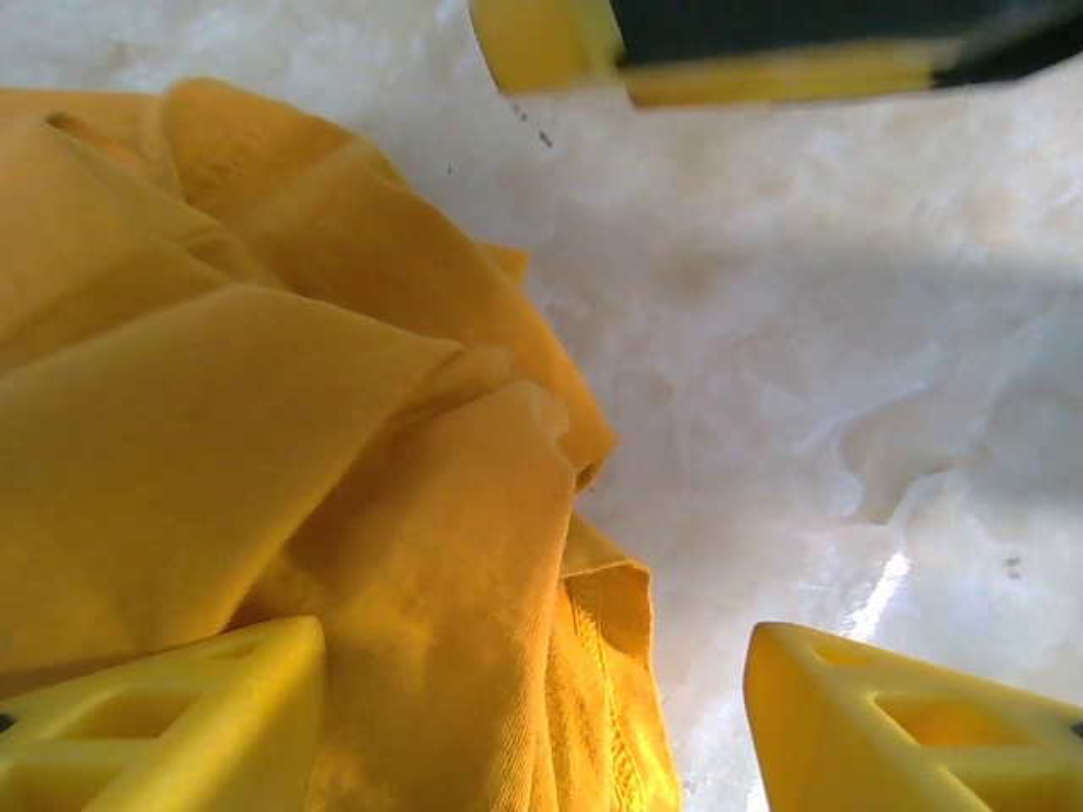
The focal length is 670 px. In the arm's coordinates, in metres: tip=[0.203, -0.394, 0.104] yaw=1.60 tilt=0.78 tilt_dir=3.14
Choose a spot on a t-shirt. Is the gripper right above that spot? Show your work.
T-shirt: pixel (423, 508)
Where the gripper would land: (535, 653)
Error right in the image ≈ -0.017 m
Error up in the image ≈ 0.021 m
Image right, in the arm's axes = (cos(yaw), sin(yaw)) = (cos(1.60), sin(1.60)) = (-0.029, 1.000)
Image up, in the arm's axes = (-sin(yaw), cos(yaw)) = (-1.000, -0.029)
Move = error right × image right + error up × image up = -0.017 × (-0.029, 1.000) + 0.021 × (-1.000, -0.029) = (-0.021, -0.018) m
Target = tip + move = (0.203, -0.394) + (-0.021, -0.018) = (0.182, -0.412) m
Length of the move = √((-0.021)² + (-0.018)²) = 0.028 m
Lined up (within 0.02 m)? 0.028 ≥ 0.02, so no
